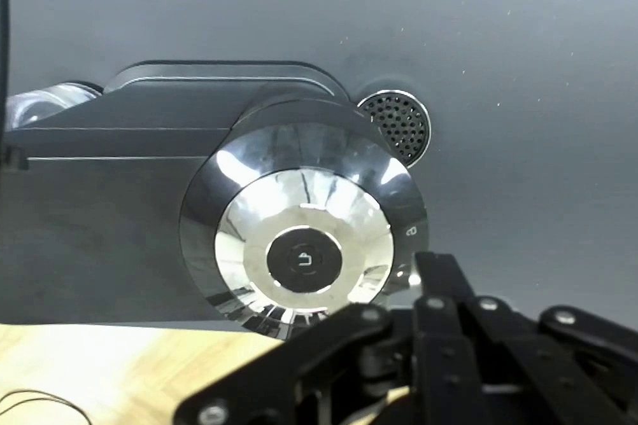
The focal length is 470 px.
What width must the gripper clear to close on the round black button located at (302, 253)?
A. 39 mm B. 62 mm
A
